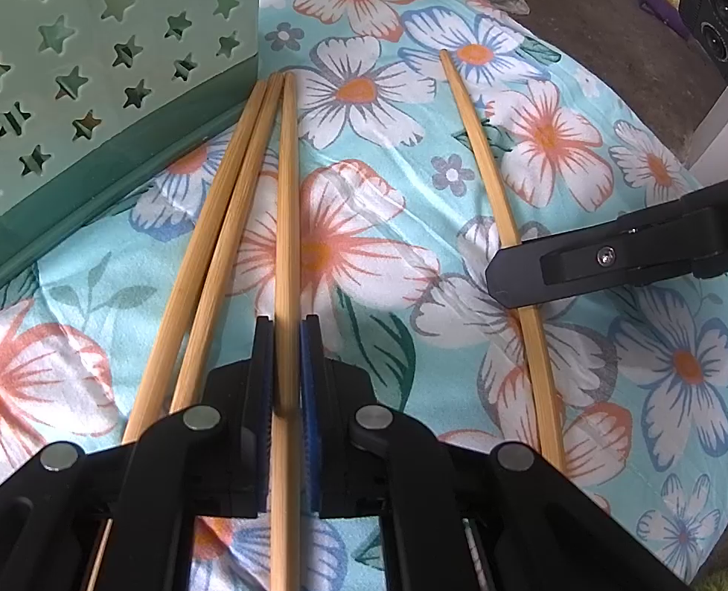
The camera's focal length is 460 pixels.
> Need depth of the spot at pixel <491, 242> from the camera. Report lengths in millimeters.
Roughly 153 mm.
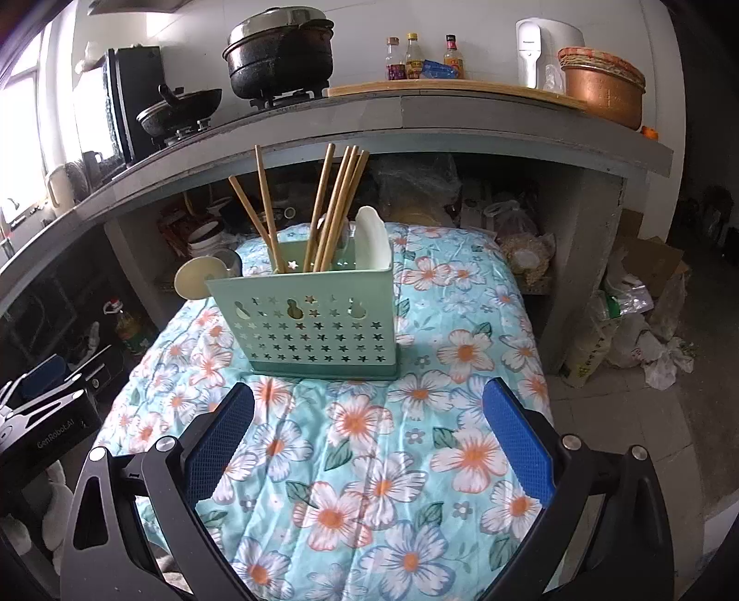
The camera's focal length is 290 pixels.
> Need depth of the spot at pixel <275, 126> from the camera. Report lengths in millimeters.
Roughly 419 mm.
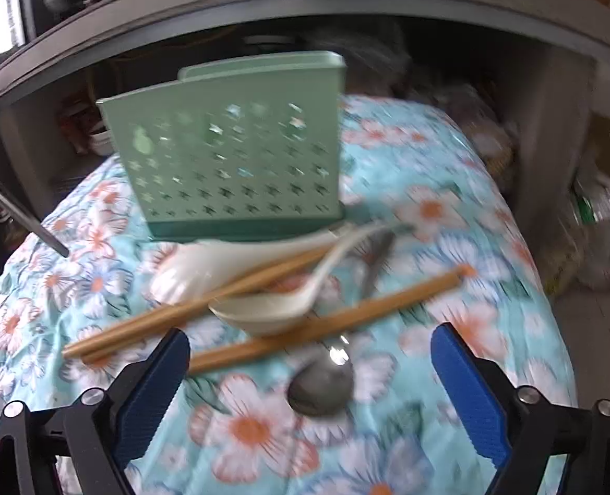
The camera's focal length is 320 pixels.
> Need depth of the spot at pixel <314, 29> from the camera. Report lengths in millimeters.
Roughly 579 mm.
